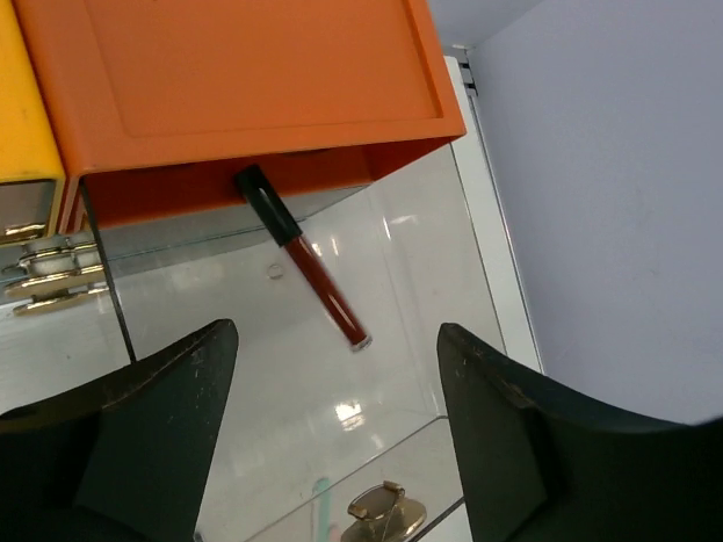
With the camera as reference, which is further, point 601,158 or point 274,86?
point 601,158

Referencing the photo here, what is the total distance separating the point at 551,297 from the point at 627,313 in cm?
10.0

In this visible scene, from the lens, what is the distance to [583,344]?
2.096 ft

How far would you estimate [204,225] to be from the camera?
0.24 meters

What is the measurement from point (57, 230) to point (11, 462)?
129 mm

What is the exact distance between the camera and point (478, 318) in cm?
55.2

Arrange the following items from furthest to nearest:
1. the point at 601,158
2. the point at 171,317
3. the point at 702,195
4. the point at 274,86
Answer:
the point at 601,158 → the point at 702,195 → the point at 171,317 → the point at 274,86

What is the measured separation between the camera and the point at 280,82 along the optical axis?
0.15 metres

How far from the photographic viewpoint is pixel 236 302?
37.3 cm

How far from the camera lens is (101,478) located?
0.07 meters

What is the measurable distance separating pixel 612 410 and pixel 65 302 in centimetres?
32.9

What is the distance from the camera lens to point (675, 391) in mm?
564

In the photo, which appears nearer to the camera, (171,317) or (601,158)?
(171,317)

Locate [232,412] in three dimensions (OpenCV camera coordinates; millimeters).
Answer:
(-103, 113, 357)

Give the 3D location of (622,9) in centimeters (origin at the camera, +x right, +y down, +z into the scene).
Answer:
(29.5, -29.5, 51.8)

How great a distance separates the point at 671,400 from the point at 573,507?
0.64m

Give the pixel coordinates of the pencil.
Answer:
[317,277]

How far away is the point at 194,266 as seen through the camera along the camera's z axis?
14.03 inches
